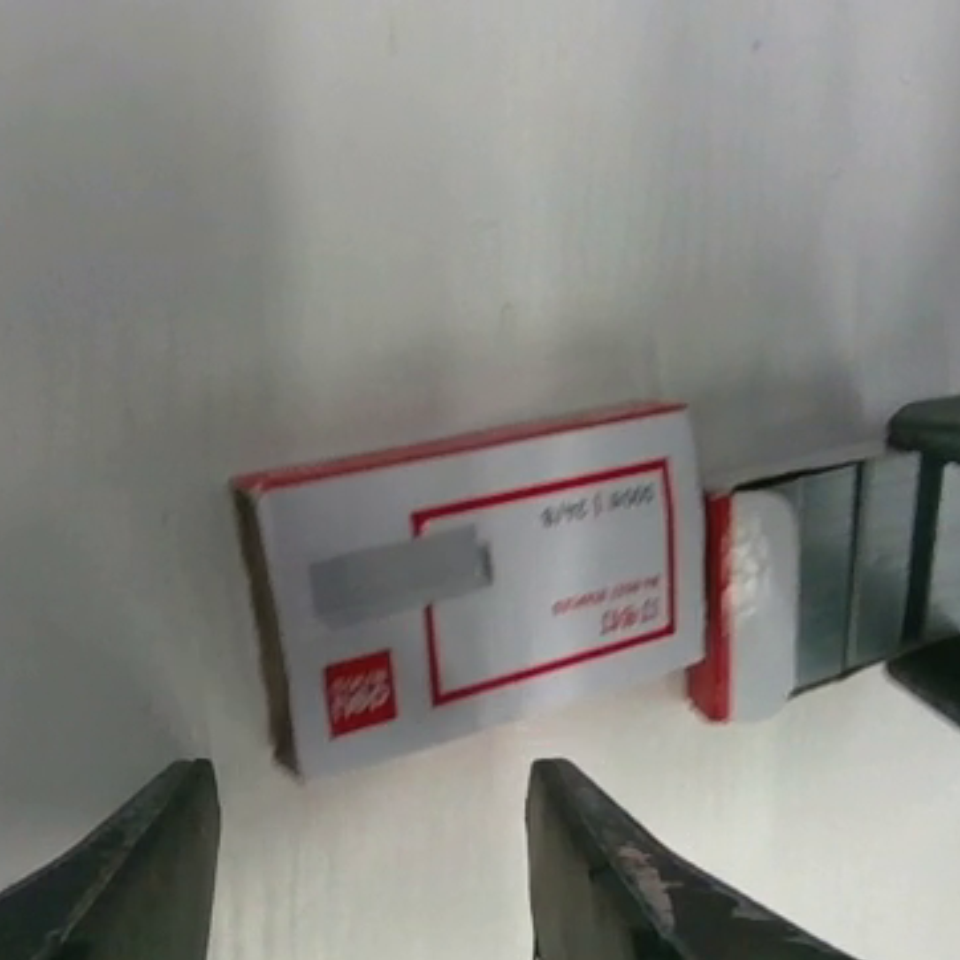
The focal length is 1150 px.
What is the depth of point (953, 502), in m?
0.19
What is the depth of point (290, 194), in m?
0.14
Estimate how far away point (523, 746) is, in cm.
17.6
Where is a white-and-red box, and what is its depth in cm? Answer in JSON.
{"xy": [478, 558], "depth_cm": 15.3}
